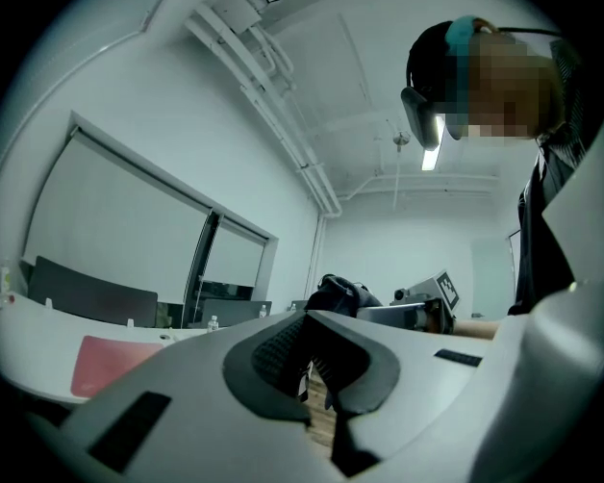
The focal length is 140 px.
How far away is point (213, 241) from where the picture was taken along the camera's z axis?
1.194 m

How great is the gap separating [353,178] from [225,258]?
2.637 m

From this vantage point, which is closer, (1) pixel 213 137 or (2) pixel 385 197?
(1) pixel 213 137

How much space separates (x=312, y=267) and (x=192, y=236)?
1915mm

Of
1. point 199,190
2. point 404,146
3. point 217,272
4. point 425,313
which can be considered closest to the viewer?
point 425,313

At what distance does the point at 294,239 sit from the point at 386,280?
5.490ft

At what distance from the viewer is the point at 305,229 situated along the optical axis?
7.737 ft

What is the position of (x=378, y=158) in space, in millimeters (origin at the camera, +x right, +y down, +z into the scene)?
(1289, -1411, 2093)

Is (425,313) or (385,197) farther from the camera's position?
(385,197)

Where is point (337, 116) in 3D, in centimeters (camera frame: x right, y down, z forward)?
(47.5, -170.5, 159.8)

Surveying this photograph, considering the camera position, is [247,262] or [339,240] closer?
[247,262]

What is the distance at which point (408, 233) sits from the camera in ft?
7.442

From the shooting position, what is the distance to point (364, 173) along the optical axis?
2.491 meters

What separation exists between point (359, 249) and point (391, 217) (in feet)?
2.901

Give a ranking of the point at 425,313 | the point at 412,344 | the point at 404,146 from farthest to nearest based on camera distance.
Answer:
the point at 404,146 > the point at 425,313 > the point at 412,344

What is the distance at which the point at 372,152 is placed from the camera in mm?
2013

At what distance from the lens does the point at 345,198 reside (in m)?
2.638

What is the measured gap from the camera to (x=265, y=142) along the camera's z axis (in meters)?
1.478

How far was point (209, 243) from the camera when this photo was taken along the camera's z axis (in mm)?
1166

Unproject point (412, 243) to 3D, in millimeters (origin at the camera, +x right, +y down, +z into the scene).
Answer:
(1929, 42, 2190)

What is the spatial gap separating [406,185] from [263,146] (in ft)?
8.259

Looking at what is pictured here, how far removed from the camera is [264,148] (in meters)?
1.467

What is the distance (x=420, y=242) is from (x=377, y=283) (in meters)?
1.064
